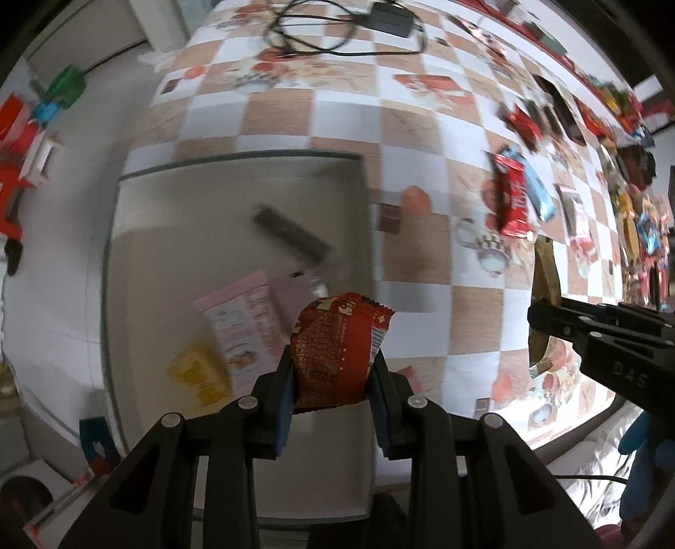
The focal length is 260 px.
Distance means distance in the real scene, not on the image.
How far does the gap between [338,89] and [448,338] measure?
273mm

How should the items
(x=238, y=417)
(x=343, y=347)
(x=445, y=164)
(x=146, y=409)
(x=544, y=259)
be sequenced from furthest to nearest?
(x=445, y=164) → (x=146, y=409) → (x=544, y=259) → (x=343, y=347) → (x=238, y=417)

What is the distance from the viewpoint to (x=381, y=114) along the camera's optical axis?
8.65 inches

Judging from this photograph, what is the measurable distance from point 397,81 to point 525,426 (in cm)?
42.9

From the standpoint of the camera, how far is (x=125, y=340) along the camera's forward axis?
0.184m

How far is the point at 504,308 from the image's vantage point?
21.6 centimetres

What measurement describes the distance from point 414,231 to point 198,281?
0.188m

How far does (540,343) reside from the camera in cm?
13.8

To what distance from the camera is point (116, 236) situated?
18.9 centimetres

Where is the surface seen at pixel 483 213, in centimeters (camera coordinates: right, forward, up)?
(15.1, 22.1, 7.4)

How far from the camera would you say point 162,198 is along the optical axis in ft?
0.640

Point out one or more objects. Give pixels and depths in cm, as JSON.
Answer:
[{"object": "tray", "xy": [359, 235], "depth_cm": 20.6}]

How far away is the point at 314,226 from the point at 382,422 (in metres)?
0.160

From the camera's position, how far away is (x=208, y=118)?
0.207 metres

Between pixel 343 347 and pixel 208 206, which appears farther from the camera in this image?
pixel 208 206

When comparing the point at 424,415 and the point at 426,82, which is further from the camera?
the point at 426,82

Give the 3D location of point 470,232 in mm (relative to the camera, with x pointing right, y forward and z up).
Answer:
(131, 218, 52)

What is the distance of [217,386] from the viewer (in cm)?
17.3
